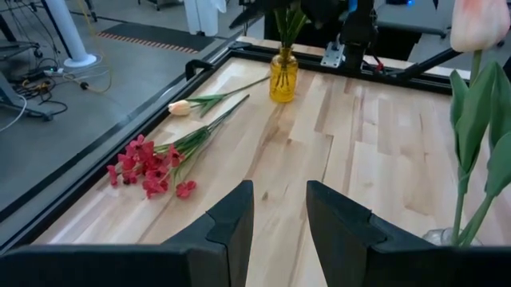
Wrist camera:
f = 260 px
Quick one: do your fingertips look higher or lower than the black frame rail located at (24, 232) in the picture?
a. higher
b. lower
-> a. higher
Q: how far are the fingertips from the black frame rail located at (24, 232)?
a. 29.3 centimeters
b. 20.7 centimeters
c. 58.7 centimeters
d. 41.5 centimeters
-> d. 41.5 centimeters
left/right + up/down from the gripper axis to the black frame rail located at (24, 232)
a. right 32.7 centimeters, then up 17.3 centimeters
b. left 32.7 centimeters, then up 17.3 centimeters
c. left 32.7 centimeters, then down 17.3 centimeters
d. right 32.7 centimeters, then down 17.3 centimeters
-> c. left 32.7 centimeters, then down 17.3 centimeters
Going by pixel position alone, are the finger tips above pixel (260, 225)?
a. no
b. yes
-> b. yes
